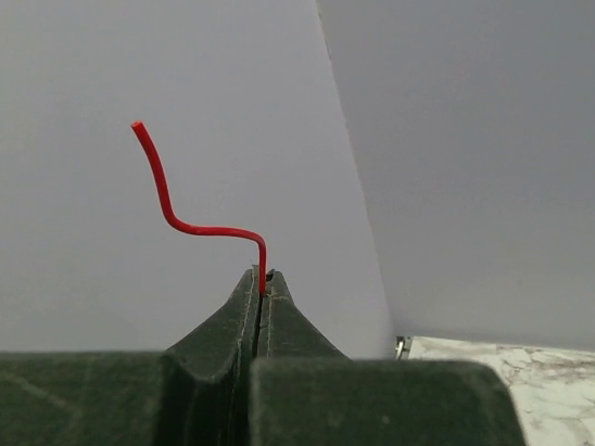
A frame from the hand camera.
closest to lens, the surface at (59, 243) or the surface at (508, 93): The surface at (59, 243)
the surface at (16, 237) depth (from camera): 8.2 inches
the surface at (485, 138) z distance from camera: 22.1 inches
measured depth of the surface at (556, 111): 20.2 inches
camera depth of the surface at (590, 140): 20.4 inches
